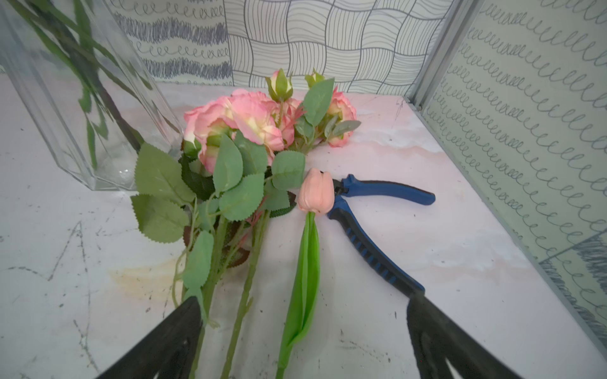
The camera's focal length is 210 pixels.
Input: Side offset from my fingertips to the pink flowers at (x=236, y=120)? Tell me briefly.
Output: Approximately 0.053 meters left.
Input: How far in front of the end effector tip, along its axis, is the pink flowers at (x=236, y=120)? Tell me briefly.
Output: 0.112 meters forward.
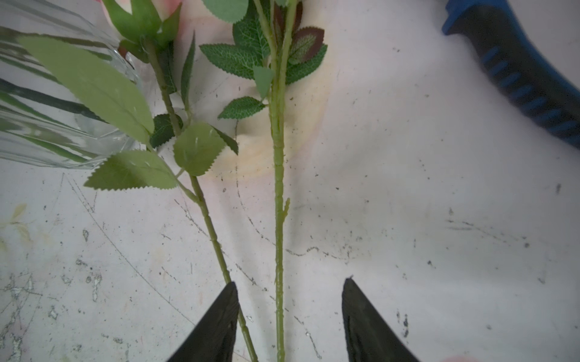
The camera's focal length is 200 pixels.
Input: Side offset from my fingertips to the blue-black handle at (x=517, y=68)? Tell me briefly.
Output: Approximately 0.109 meters right.
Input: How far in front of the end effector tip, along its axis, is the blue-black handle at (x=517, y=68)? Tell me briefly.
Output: 0.046 meters forward.
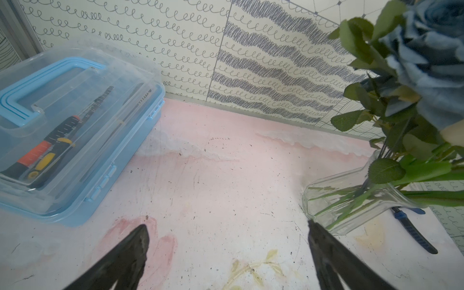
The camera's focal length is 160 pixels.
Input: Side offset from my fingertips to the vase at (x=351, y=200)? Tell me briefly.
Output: Approximately 0.226 meters right.
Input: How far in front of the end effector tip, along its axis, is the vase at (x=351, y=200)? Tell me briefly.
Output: 0.158 meters forward.
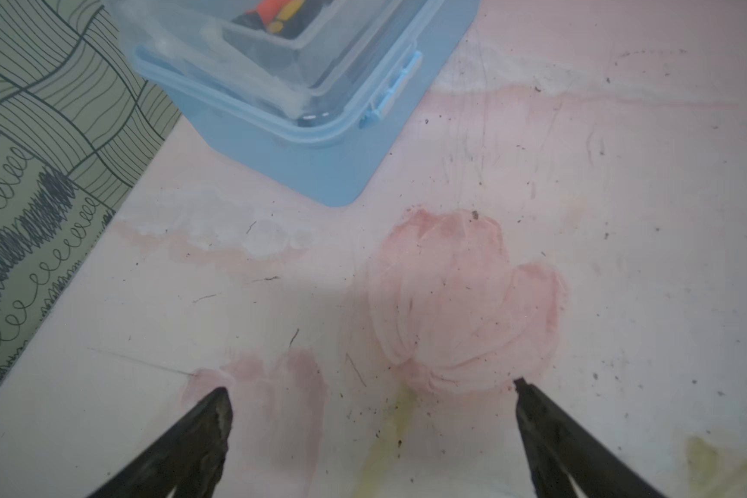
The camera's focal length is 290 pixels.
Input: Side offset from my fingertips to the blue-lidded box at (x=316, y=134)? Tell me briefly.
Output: Approximately 0.027 meters left.
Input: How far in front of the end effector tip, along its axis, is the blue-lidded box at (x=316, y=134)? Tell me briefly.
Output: 0.079 meters forward.
